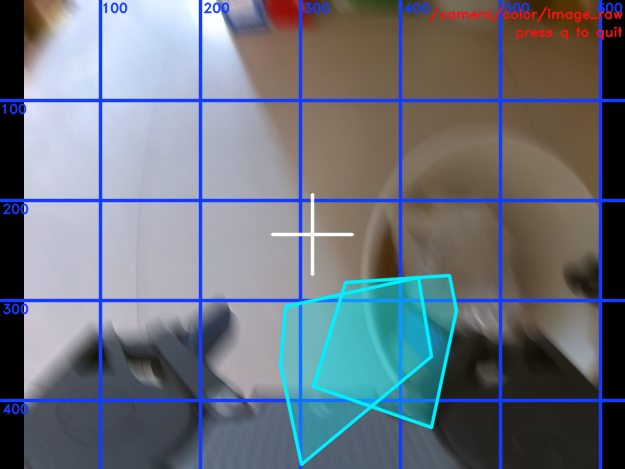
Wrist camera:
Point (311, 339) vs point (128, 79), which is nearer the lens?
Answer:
point (311, 339)
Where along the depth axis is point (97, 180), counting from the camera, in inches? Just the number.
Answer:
22.2
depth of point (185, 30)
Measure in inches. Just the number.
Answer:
25.1
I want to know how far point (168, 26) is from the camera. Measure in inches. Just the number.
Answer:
25.6
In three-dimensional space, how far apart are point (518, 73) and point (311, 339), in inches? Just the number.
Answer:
28.2
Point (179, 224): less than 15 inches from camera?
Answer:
No.
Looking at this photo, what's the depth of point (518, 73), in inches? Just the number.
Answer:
21.1
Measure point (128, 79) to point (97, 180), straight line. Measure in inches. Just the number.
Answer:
11.0
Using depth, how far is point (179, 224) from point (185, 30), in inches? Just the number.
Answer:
20.8
